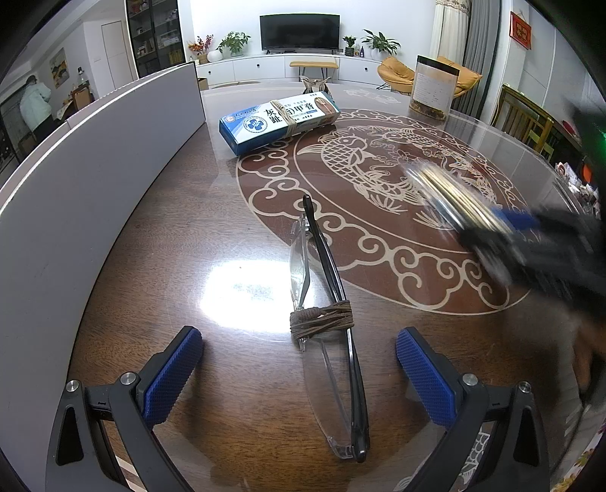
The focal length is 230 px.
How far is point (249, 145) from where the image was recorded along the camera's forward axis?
200 millimetres

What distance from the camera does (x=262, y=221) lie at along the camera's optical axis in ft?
0.516

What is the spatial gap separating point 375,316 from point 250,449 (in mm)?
93

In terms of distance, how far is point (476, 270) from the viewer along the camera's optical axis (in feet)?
0.437

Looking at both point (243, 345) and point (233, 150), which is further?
point (233, 150)

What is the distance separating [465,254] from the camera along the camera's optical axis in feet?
0.462

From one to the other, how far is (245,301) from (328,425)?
0.254 feet

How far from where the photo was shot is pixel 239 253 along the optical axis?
0.142m

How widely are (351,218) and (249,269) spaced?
78 millimetres

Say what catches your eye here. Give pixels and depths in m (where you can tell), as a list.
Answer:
- tall clear jar (434,93)
- grey partition panel (76,182)
- brown table (227,212): 0.163 m

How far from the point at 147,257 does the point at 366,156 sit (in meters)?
0.215

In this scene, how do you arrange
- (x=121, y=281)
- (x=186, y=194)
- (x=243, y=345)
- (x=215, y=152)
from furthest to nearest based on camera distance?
1. (x=215, y=152)
2. (x=186, y=194)
3. (x=121, y=281)
4. (x=243, y=345)

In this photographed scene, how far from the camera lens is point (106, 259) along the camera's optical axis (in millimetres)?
141

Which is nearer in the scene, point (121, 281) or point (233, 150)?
point (121, 281)

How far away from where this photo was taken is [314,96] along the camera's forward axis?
0.226 m

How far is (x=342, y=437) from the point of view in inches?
3.29

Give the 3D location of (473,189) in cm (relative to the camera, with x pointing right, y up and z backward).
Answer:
(18.8, 7.8, -19.0)

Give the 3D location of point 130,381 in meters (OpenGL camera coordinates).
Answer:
(-0.062, -0.045, -0.062)
